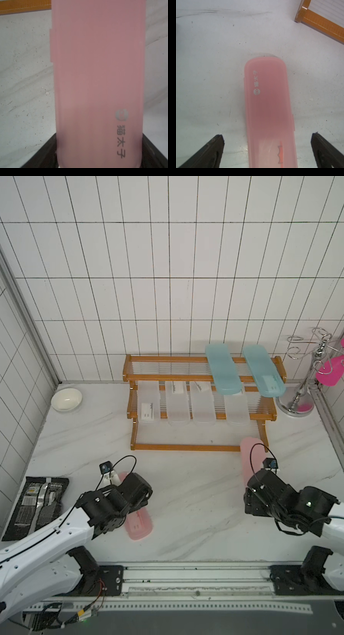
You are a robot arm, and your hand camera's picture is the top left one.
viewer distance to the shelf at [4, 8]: 22.6 centimeters
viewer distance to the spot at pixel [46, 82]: 21.5 centimeters
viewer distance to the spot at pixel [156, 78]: 15.5 centimeters
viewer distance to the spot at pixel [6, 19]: 25.4 centimeters
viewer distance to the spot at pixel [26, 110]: 22.3 centimeters
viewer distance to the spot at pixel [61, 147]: 7.9 centimeters
